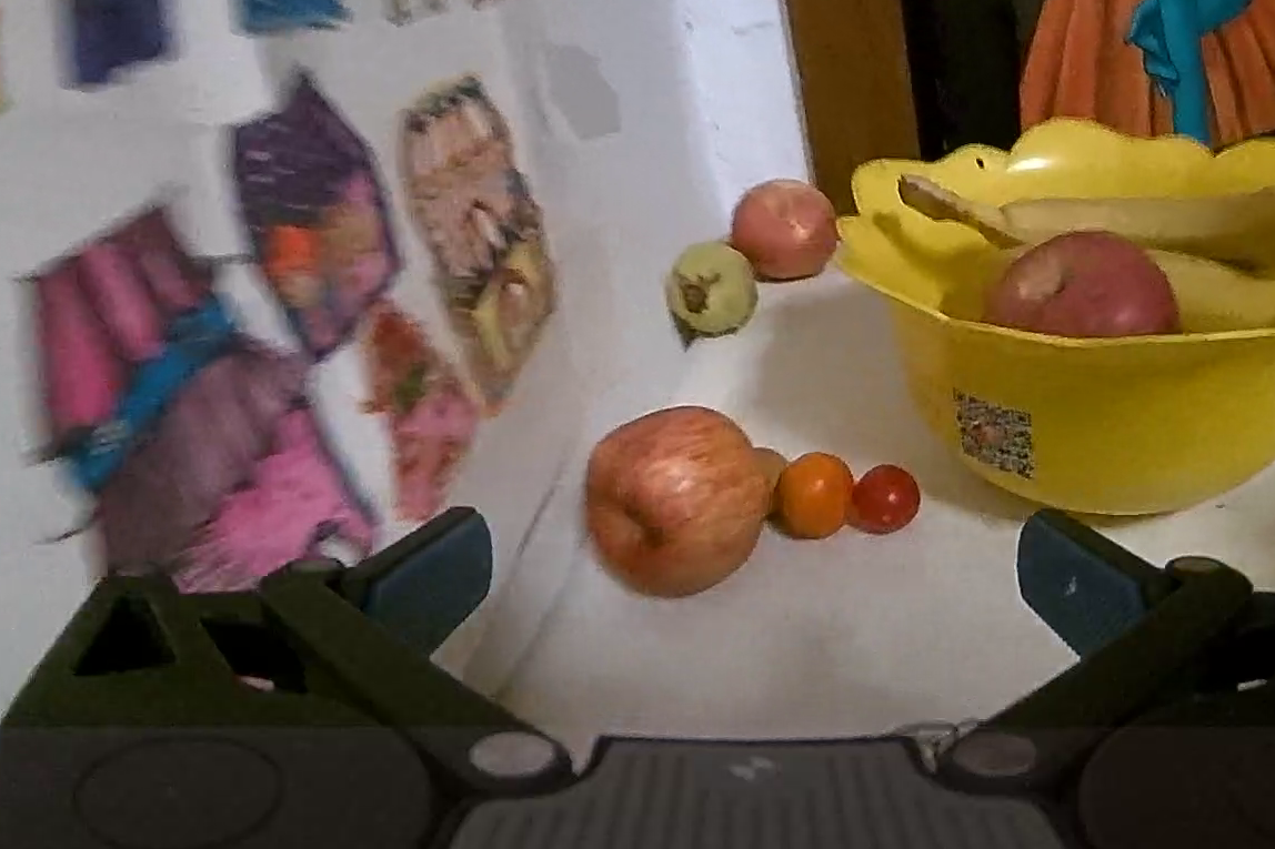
Query: After exchanging the positions of the pale green fruit at [713, 294] and the small orange fruit at [812, 495], would the camera see the small orange fruit at [812, 495] as the nearer of the two?
Result: No
Query: To tow the yellow bowl at [1083, 425] closer to the centre of the photo, which side of it should the rope be tied to, right or left?
Result: Left
